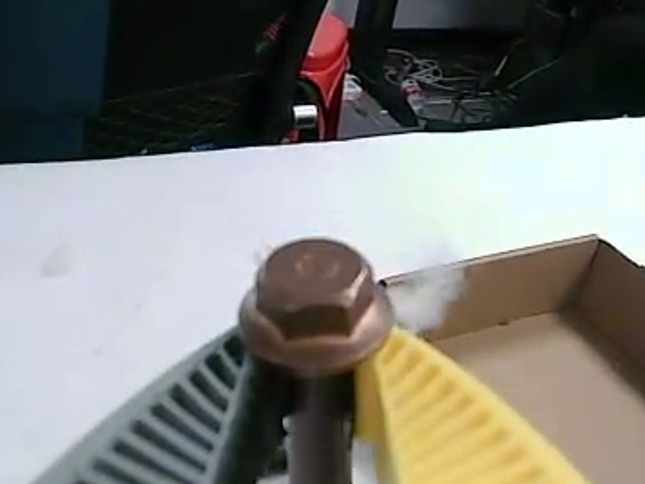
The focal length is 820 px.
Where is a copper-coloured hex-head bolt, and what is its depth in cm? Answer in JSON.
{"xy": [316, 310], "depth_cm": 11.4}
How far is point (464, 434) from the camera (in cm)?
9.9
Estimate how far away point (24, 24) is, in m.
0.598
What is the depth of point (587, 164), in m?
0.728
